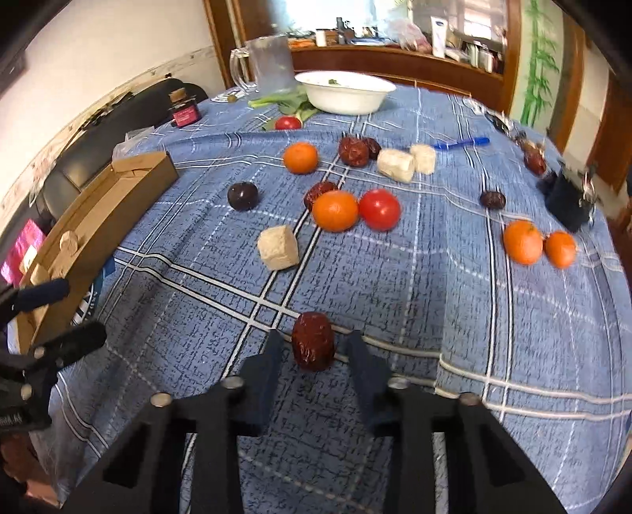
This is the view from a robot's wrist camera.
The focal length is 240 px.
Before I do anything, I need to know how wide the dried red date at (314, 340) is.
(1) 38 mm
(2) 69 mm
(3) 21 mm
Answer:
3
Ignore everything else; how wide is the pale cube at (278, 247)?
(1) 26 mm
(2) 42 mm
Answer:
1
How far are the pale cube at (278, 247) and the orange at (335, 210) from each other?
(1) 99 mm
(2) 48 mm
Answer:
2
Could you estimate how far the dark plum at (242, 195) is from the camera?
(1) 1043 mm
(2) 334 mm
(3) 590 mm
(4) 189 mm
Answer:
4
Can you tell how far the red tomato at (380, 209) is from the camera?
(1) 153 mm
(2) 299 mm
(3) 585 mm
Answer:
1
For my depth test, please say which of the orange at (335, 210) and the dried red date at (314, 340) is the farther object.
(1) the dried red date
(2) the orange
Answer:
2
